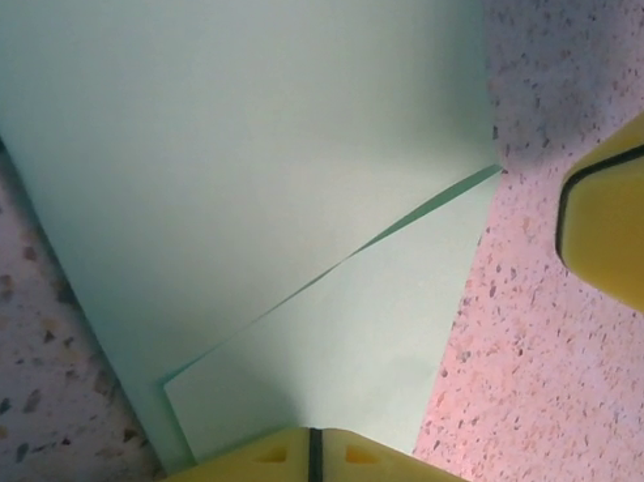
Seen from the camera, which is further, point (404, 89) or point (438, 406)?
point (438, 406)

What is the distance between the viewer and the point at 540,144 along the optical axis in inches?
5.42

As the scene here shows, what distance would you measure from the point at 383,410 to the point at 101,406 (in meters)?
0.06

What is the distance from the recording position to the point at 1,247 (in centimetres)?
6.2

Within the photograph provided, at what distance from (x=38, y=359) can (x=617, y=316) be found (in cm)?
19.4

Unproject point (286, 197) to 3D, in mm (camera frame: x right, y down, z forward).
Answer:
(-6, -7, 88)

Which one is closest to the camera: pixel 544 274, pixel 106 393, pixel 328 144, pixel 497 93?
pixel 106 393

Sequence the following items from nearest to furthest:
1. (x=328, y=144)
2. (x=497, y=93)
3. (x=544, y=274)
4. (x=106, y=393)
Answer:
(x=106, y=393) → (x=328, y=144) → (x=497, y=93) → (x=544, y=274)

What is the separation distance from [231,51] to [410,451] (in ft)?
0.32

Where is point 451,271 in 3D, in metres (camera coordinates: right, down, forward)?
(0.030, 0.007, 0.120)

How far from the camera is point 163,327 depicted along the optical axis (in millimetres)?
77

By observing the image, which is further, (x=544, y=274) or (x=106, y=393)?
(x=544, y=274)

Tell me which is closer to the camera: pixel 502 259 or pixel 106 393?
pixel 106 393

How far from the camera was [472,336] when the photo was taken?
13.0 cm

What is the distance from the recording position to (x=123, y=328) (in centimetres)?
7.3

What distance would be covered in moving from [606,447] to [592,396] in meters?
0.04

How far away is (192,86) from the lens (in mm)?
75

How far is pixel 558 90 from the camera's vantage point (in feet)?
0.46

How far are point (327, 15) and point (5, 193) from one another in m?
0.06

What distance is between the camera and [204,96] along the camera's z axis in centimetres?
7.6

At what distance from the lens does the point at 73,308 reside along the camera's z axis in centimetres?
6.8

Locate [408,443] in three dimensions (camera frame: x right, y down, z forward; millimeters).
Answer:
(21, 48, 120)

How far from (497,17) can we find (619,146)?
0.162ft
